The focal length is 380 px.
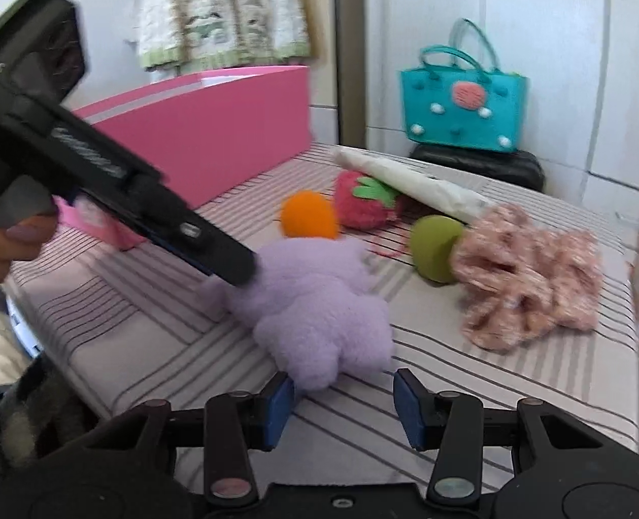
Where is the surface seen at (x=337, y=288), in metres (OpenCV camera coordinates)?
(0.007, 0.012, 0.155)

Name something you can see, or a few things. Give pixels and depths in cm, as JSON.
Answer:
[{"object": "black case", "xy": [483, 166], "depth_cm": 80.8}, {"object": "teal bag", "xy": [463, 110], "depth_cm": 80.5}]

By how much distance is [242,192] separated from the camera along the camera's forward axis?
35.1cm

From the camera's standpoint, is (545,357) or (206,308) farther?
(206,308)

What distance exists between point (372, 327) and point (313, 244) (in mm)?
52

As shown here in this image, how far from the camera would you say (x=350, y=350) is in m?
0.147

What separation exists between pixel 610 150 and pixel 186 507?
113.5 cm

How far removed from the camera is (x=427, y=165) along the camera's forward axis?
0.398 meters

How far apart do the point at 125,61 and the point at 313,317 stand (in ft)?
5.363

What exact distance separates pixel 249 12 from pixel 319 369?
3.910ft

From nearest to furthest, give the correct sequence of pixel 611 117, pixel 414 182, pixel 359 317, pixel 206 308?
pixel 359 317 → pixel 206 308 → pixel 414 182 → pixel 611 117

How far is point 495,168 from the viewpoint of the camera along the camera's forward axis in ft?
2.615

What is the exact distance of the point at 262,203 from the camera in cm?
32.5

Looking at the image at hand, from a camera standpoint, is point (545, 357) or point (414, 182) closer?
point (545, 357)

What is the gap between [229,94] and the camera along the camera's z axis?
0.316 metres

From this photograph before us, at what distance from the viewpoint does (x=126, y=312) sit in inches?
8.31

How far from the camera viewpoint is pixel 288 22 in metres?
1.041

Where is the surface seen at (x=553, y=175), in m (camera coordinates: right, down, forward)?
(0.650, -0.253, 0.903)
